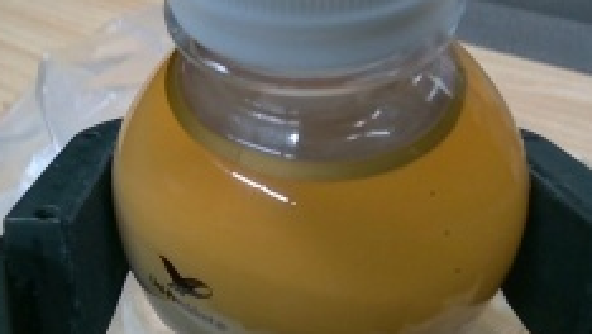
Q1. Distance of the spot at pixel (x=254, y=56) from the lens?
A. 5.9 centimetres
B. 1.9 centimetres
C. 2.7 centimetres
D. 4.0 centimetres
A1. A.

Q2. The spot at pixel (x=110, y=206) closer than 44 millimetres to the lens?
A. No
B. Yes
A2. A.

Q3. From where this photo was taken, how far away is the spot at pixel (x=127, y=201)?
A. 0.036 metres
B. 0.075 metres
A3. B.

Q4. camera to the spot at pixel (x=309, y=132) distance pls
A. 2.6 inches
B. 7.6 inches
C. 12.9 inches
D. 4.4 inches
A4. A.

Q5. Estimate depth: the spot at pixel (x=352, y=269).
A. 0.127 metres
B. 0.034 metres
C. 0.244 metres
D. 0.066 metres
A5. D.

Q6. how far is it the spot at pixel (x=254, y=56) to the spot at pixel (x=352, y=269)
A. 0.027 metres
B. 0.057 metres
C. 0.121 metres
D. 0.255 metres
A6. A.

